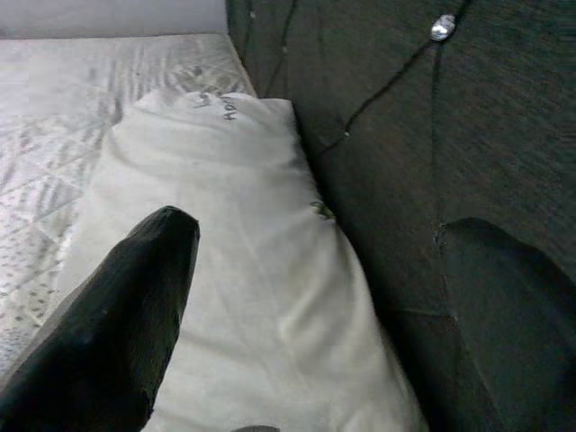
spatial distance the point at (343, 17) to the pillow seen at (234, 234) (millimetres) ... 276
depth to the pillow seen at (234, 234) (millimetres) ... 349
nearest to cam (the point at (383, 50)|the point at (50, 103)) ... point at (383, 50)
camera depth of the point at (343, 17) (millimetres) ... 413
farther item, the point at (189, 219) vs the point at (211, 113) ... point at (211, 113)
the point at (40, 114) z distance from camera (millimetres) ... 794
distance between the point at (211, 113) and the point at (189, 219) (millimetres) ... 461
